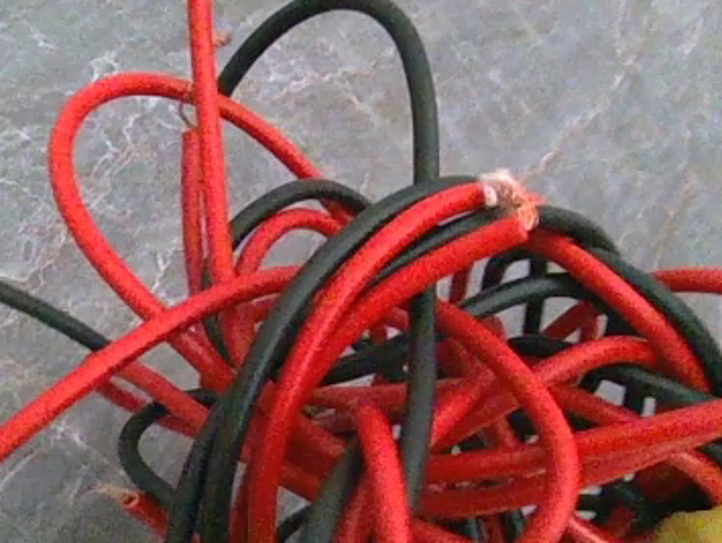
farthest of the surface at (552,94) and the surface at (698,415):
the surface at (552,94)
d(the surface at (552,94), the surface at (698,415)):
217 millimetres
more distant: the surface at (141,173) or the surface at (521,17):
the surface at (521,17)
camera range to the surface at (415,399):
87 millimetres
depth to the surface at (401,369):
97 millimetres
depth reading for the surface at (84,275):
159 millimetres
